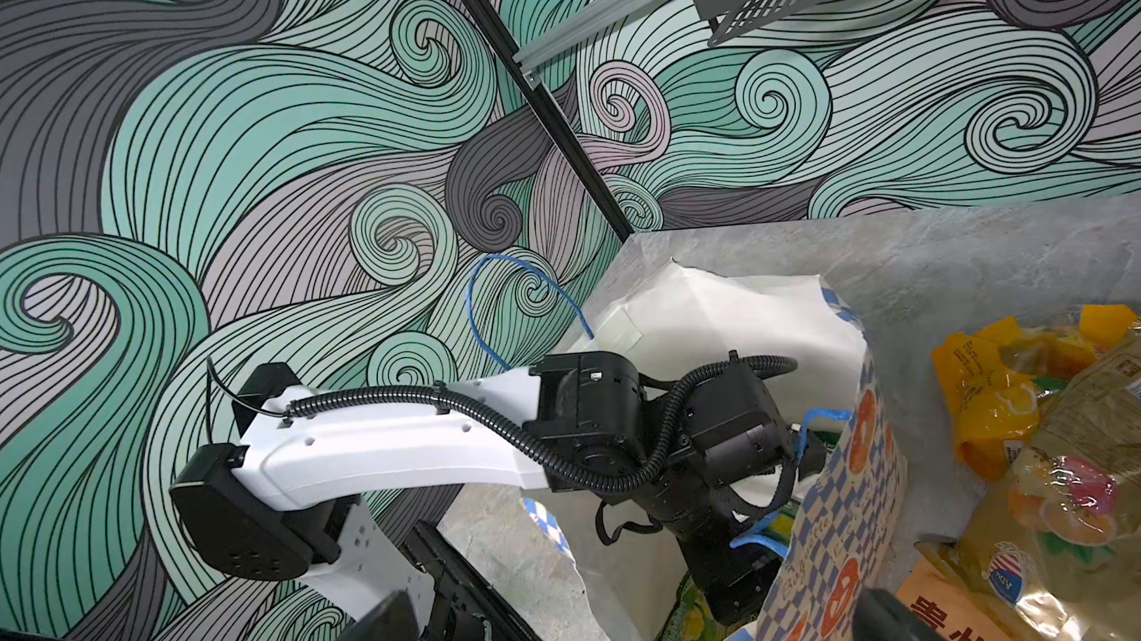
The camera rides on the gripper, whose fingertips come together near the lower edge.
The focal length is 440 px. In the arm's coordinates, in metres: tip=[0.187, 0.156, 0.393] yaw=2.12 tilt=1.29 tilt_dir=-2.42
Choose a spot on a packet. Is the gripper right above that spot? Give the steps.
Packet: at (1097, 555)
Going straight down, the gripper lands: below the image
Error right in the image ≈ 0.178 m
Error up in the image ≈ 0.086 m
Image right, in the arm's axes = (cos(yaw), sin(yaw)) = (cos(2.12), sin(2.12)) = (-0.522, 0.853)
Image up, in the arm's axes = (-sin(yaw), cos(yaw)) = (-0.853, -0.522)
Move = error right × image right + error up × image up = 0.178 × (-0.522, 0.853) + 0.086 × (-0.853, -0.522) = (-0.166, 0.107) m
Target = tip + move = (0.187, 0.156) + (-0.166, 0.107) = (0.021, 0.263) m
Distance to move = √((-0.166)² + 0.107²) = 0.197 m
Lined up (within 0.02 m)? 0.197 ≥ 0.02, so no
